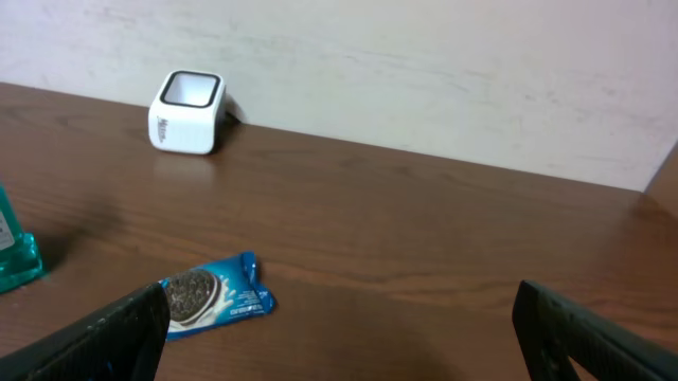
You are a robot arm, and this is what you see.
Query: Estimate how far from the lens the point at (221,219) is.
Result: About 378 millimeters.
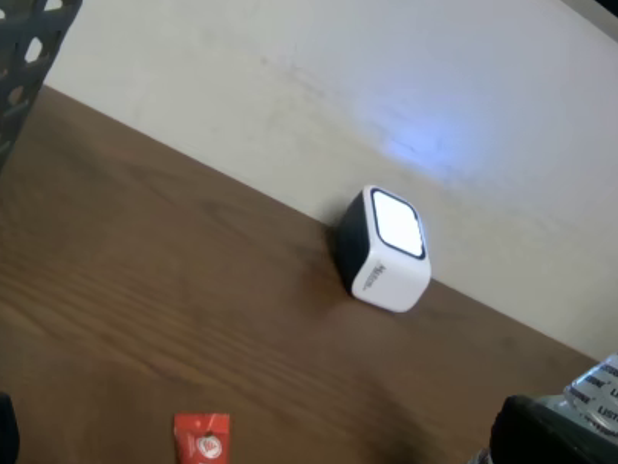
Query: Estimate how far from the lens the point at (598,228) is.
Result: About 727 millimeters.
